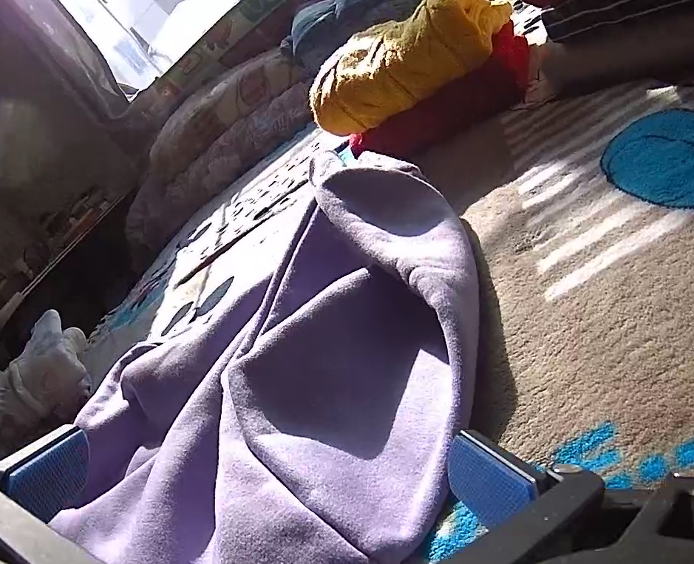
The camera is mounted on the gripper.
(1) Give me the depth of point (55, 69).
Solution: 166.2 centimeters.
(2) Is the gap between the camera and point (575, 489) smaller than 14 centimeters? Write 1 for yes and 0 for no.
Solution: 1
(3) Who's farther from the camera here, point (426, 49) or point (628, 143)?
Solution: Point (426, 49).
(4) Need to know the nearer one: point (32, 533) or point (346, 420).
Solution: Point (32, 533).
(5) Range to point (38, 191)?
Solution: 210.2 centimeters.
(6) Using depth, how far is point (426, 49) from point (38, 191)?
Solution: 218.5 centimeters.
